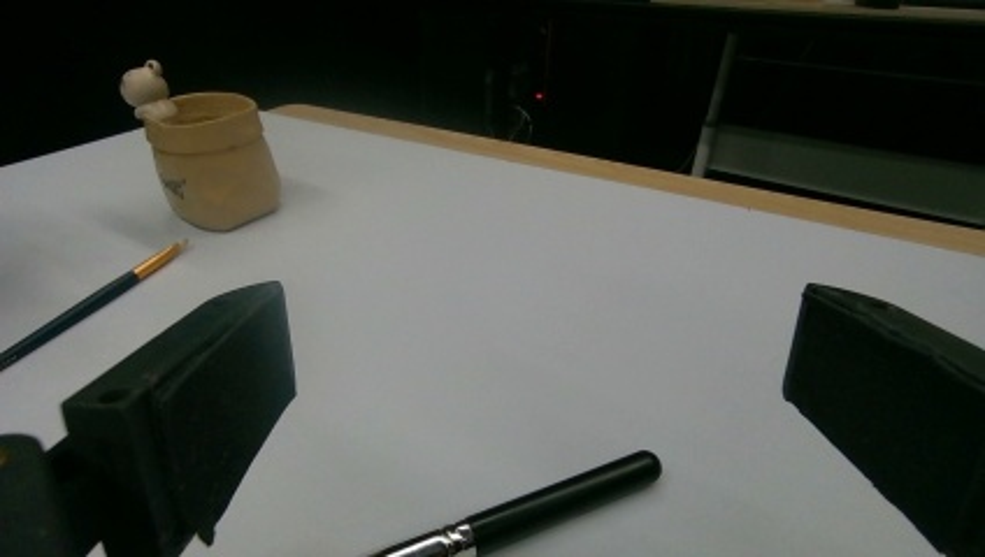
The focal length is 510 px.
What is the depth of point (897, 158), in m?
1.32
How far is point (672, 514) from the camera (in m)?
0.18
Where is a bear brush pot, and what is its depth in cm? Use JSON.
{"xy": [214, 158], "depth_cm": 32.2}
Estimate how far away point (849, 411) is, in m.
0.08
